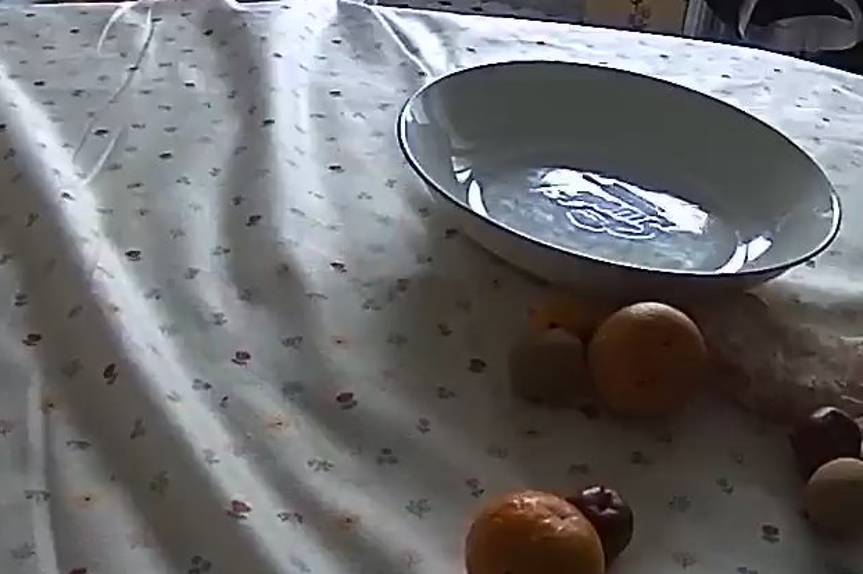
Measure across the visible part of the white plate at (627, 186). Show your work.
True size ≈ 20.1 cm
Opposite edges: (399, 129), (833, 238)
Size in pixels = sqrt((833 - 399)^2 + (238 - 129)^2) = 447 px
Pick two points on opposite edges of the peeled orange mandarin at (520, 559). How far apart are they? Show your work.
True size ≈ 4.0 cm
Opposite edges: (465, 559), (605, 559)
Size in pixels = 605 - 465 = 140 px
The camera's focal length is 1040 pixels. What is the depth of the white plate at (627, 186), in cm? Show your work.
Distance from the camera = focal length * true size / size in pixels = 1040 * 20.1 / 447 = 46.8 cm
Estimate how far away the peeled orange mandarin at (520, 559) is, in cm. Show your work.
Distance from the camera = focal length * true size / size in pixels = 1040 * 4.0 / 140 = 29.7 cm
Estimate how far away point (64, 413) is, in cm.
33.7
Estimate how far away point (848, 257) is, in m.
0.498
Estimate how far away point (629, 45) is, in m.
0.708
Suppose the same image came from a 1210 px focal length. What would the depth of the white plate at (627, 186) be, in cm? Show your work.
Distance from the camera = focal length * true size / size in pixels = 1210 * 20.1 / 447 = 54.4 cm
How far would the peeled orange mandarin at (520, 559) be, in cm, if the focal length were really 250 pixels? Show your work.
Distance from the camera = focal length * true size / size in pixels = 250 * 4.0 / 140 = 7.1 cm
